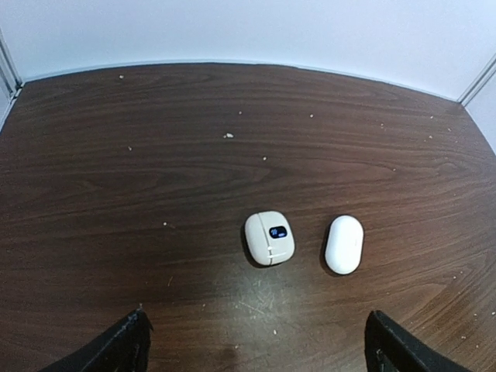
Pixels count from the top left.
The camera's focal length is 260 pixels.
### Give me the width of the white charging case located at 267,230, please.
4.6 centimeters

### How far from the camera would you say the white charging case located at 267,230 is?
24.9 centimeters

